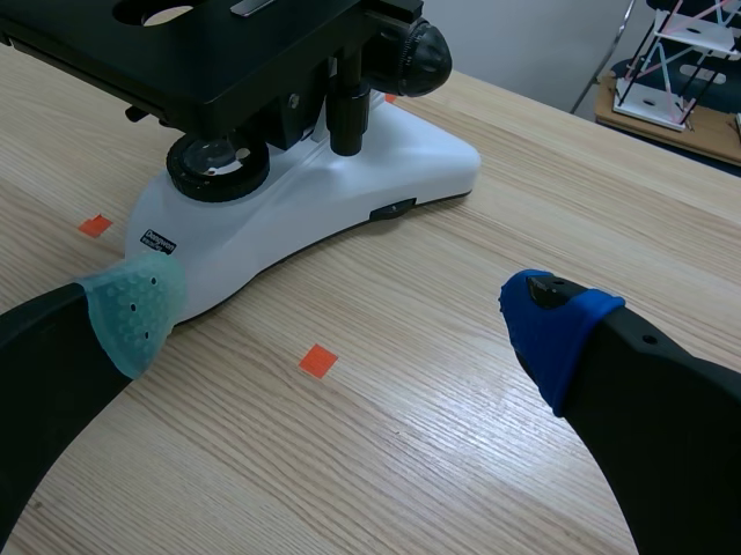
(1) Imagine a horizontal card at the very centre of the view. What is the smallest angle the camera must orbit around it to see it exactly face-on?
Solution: 35 deg
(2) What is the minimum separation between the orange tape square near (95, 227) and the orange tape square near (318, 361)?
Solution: 8 inches
